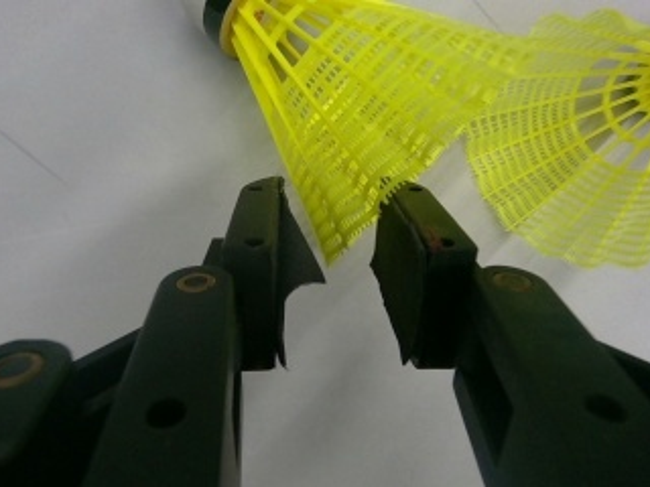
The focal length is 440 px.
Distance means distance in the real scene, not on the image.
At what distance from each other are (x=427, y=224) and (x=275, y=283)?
3.1 centimetres

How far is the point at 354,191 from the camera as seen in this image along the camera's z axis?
91mm

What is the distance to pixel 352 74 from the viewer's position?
0.290 ft

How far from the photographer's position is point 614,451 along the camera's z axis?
48mm

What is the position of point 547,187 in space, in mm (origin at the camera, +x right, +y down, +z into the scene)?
(70, -18, 140)

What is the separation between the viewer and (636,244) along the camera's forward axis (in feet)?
0.368

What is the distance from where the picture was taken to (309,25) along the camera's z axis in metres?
0.097

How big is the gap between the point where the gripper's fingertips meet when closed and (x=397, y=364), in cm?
6.1

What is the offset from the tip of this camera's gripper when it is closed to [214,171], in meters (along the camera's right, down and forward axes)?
(-0.032, -0.016, 0.017)

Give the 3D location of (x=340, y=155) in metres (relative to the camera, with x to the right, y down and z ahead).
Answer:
(0.003, -0.018, 0.090)

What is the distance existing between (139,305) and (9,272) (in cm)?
3.5

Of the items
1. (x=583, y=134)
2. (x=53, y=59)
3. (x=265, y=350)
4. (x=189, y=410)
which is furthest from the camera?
(x=583, y=134)

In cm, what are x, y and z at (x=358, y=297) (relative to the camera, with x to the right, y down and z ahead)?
(1.0, 1.7, 13.8)

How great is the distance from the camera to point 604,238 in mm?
121

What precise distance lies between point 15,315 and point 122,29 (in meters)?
0.084

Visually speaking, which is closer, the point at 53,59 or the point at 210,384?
the point at 210,384

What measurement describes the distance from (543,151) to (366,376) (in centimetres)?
9.0

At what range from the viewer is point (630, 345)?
161 millimetres

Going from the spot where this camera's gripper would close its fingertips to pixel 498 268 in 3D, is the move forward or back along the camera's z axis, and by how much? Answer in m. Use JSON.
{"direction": "back", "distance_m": 0.026}

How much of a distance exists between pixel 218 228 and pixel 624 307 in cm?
14.3

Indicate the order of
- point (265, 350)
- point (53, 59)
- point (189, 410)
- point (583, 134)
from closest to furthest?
point (189, 410), point (265, 350), point (53, 59), point (583, 134)

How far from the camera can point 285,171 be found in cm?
12.9

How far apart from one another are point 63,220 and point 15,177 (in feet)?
0.054

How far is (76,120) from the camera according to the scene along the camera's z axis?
116 mm

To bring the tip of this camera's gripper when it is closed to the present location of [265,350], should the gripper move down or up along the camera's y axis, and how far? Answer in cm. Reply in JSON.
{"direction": "down", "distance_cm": 2.4}

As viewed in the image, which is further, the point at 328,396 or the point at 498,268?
the point at 328,396

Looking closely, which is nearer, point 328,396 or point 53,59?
point 53,59
